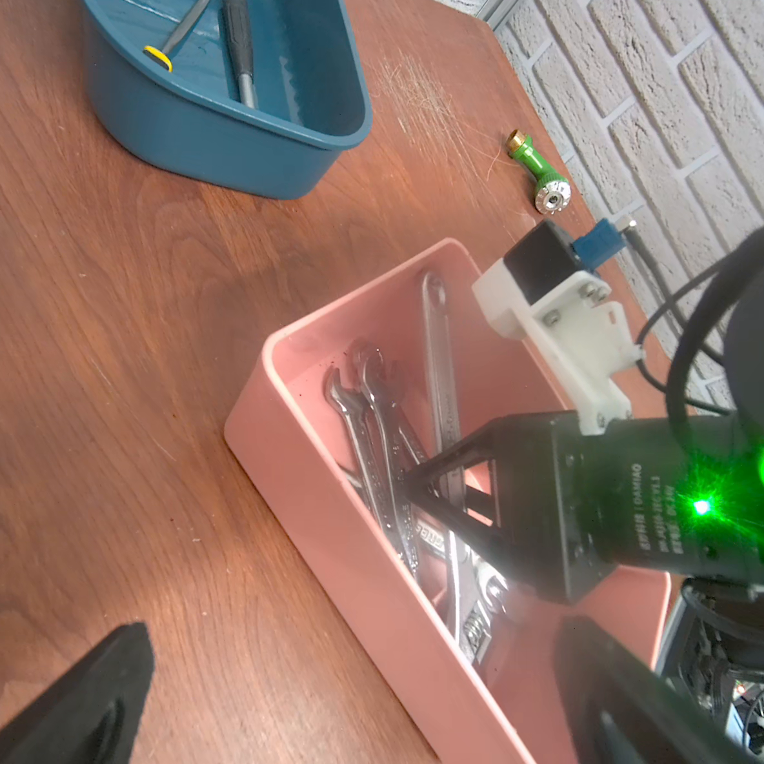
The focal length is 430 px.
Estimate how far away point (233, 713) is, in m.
0.185
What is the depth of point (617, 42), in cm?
59.8
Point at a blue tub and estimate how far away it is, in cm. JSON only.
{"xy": [179, 120], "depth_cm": 22.2}
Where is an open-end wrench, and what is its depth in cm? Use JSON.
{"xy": [347, 399], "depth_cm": 26.7}
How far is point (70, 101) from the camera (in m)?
0.236
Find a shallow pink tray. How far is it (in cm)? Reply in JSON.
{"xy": [493, 717], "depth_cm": 16.4}
